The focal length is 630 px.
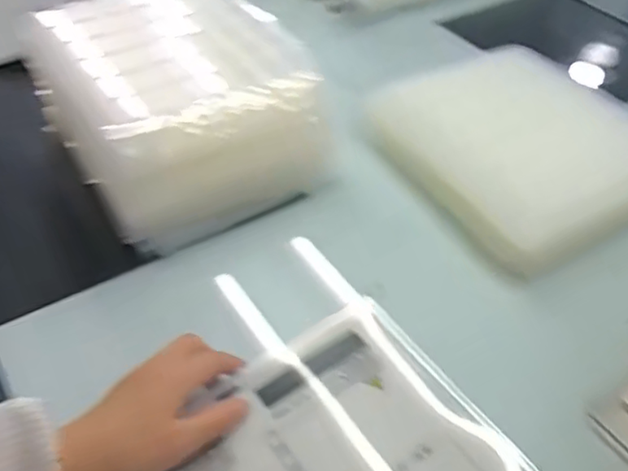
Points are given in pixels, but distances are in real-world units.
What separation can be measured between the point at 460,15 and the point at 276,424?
0.865 m

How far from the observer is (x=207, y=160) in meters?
0.623

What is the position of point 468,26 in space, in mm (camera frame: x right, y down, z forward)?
(277, -376, 1102)

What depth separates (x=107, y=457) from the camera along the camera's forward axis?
419mm

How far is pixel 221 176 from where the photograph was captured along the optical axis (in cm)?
64.1

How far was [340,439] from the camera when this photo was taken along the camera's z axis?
1.502 ft

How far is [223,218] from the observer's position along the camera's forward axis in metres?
0.658

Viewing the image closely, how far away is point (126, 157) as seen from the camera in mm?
586

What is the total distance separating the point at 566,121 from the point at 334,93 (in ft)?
1.514

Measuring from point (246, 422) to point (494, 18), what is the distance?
0.916m

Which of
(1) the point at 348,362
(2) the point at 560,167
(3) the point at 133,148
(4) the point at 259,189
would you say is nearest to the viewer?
(1) the point at 348,362

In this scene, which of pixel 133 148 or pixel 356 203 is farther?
pixel 356 203

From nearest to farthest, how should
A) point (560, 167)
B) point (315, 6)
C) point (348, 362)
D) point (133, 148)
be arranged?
point (348, 362) < point (133, 148) < point (560, 167) < point (315, 6)

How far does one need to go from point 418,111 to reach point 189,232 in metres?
0.307

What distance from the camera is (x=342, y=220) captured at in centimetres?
82.1

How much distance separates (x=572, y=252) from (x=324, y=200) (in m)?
0.316

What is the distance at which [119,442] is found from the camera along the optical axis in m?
0.424

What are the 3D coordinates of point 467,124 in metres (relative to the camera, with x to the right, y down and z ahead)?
(0.186, -0.134, 0.747)

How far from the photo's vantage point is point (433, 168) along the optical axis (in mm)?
777

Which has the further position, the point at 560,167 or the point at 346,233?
the point at 346,233

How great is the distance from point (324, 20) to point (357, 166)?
0.345 meters

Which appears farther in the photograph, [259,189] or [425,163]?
[425,163]

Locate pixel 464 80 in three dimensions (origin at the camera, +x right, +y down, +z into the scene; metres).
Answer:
(0.179, -0.184, 0.732)
